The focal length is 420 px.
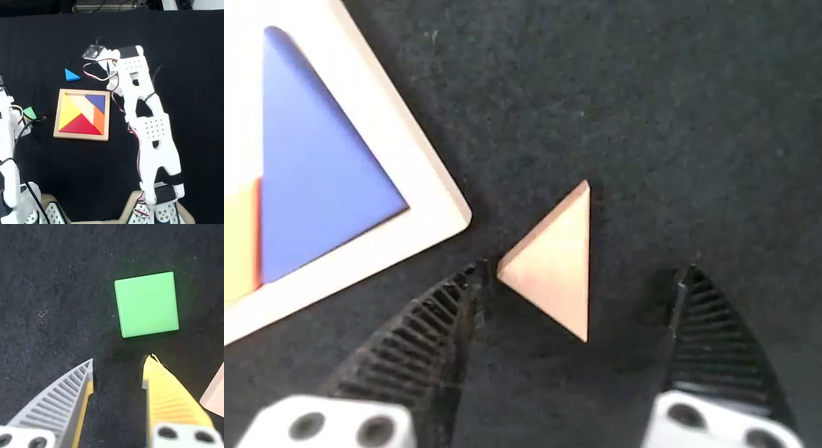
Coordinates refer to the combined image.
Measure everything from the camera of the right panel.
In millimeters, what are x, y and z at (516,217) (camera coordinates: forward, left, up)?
(123, 0, 0)

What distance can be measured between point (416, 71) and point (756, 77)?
0.283 feet

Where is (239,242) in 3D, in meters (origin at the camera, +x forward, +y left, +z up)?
(0.120, 0.079, -0.007)

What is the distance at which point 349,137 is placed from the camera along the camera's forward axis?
11.0 cm

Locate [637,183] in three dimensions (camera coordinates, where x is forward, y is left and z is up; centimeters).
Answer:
(12.0, -3.4, 0.9)

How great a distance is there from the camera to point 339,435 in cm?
7.2

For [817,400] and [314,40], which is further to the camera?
[817,400]

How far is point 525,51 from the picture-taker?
10.4 centimetres

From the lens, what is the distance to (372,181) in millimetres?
114

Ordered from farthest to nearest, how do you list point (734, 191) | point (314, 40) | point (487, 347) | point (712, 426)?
point (487, 347)
point (734, 191)
point (314, 40)
point (712, 426)

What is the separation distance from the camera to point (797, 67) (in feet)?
0.36

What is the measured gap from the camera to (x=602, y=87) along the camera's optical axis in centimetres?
10.9

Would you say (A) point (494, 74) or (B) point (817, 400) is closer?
(A) point (494, 74)

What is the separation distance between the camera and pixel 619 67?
0.350 ft

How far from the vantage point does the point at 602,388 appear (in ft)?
0.50

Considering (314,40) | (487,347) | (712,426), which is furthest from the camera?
(487,347)

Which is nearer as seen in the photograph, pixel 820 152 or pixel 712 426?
pixel 712 426

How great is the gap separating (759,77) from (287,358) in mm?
165

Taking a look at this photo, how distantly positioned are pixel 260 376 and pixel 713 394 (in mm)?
141

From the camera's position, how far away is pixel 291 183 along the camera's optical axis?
11.4cm

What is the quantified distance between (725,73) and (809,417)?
5.65 inches

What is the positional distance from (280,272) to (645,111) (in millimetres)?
113

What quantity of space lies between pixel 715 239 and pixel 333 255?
114 mm
